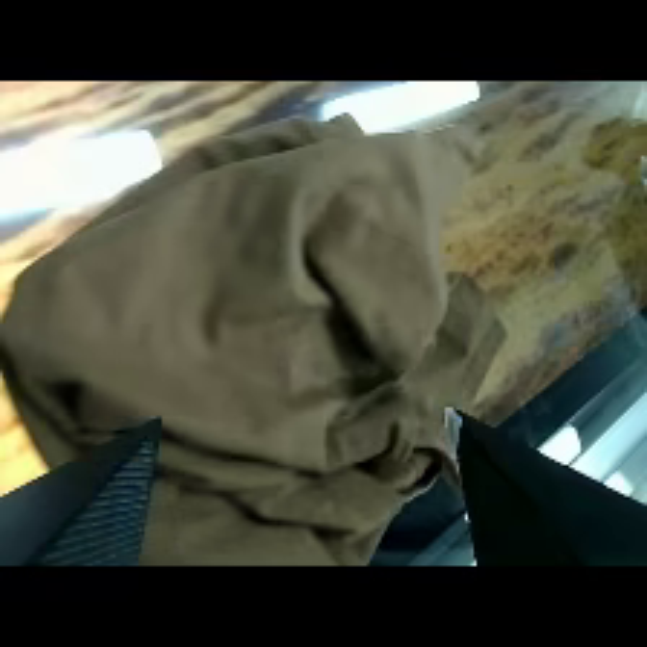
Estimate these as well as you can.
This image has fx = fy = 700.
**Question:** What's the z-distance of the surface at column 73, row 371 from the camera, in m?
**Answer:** 0.337 m

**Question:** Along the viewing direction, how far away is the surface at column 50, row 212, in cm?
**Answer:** 34.2 cm

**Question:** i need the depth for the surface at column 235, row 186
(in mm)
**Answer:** 402 mm

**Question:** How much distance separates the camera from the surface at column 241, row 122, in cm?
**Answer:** 41.4 cm

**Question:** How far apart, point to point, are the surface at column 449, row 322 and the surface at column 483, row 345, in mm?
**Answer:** 46 mm

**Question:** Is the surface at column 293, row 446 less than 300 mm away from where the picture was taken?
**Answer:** no

